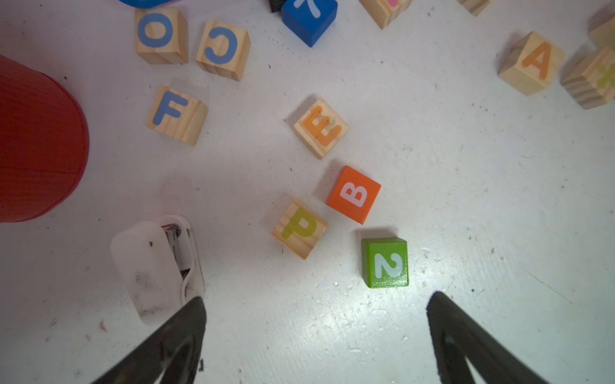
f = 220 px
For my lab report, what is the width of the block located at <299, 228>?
2.9 centimeters

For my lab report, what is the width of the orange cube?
3.0 centimeters

